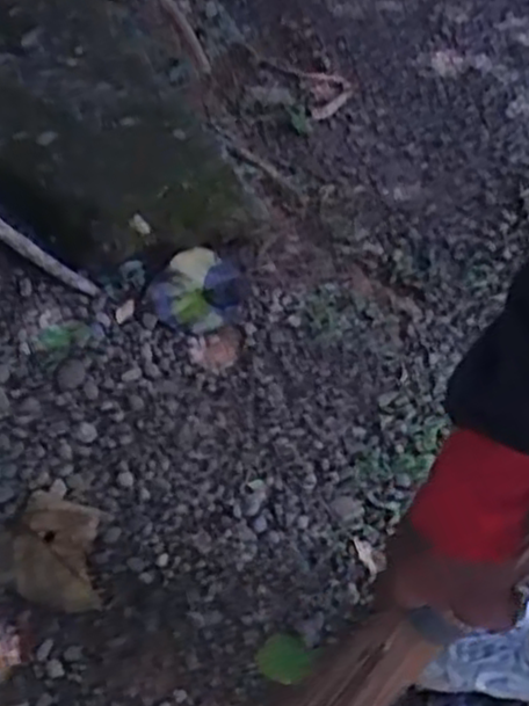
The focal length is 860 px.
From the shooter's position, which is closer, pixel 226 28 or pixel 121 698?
pixel 121 698

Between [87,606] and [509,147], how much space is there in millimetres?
1326

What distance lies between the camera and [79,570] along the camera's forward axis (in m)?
1.02

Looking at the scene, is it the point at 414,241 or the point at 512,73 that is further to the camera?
the point at 512,73

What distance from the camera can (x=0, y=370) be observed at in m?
1.18

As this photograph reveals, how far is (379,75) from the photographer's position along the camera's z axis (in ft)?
6.66

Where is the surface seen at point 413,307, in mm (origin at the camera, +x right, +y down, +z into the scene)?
(258, -79, 1509)

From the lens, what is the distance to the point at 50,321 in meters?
1.24

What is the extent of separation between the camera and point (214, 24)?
80.19 inches

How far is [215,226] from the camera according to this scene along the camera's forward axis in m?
1.31

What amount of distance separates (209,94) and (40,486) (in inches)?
39.32

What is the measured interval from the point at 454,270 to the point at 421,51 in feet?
2.46

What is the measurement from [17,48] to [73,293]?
17.29 inches

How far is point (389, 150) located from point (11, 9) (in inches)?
31.91

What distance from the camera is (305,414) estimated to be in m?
1.29

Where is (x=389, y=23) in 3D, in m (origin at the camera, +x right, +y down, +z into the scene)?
(0.306, -0.812, 2.135)

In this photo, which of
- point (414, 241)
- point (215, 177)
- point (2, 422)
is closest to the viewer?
point (2, 422)

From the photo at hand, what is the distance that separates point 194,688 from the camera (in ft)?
3.33

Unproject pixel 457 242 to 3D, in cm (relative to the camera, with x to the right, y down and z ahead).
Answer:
(36.8, -21.1, 166.5)

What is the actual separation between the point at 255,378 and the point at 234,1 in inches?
49.30

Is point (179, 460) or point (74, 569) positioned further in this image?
point (179, 460)

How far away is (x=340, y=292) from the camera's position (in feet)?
4.91

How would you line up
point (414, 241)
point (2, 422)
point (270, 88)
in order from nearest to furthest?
point (2, 422) < point (414, 241) < point (270, 88)
